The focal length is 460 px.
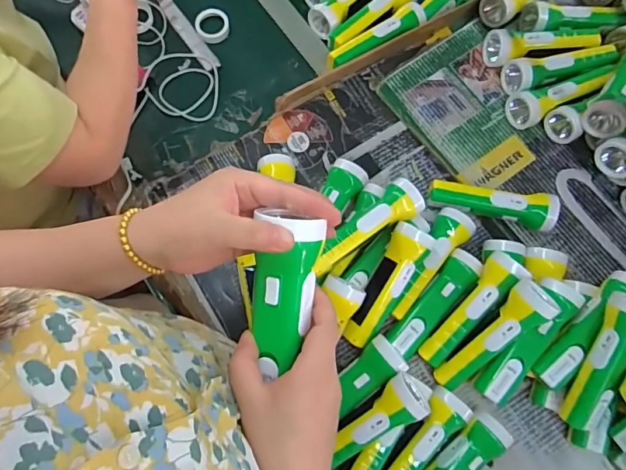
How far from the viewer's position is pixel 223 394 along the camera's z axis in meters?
0.323

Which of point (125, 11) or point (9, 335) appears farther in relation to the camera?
point (125, 11)

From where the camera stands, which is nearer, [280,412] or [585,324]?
[280,412]

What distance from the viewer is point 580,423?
58.2 centimetres

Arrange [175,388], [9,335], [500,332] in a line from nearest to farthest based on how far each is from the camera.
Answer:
[9,335] → [175,388] → [500,332]

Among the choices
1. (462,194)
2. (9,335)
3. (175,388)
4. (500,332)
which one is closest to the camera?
(9,335)

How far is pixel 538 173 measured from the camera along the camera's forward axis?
740mm

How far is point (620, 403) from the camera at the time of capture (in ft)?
2.106

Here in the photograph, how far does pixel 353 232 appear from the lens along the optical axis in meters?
0.596

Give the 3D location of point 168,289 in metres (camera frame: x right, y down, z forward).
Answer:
(-0.196, 0.073, 0.617)

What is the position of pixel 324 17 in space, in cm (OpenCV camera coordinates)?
(1.8, -35.4, 76.0)

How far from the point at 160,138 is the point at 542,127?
59.9cm

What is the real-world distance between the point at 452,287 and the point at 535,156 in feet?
0.891

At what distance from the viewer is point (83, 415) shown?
22.3 cm

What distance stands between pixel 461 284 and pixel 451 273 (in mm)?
20

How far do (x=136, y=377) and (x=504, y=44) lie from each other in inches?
28.93

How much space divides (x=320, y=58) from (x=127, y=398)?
653mm

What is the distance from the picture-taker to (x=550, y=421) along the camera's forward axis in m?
0.653

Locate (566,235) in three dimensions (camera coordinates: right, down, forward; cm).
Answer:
(37.3, 0.1, 71.4)

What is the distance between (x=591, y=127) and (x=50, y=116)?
0.711 m

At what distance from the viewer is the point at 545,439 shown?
64.6cm

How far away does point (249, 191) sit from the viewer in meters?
0.331

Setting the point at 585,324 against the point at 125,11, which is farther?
the point at 585,324
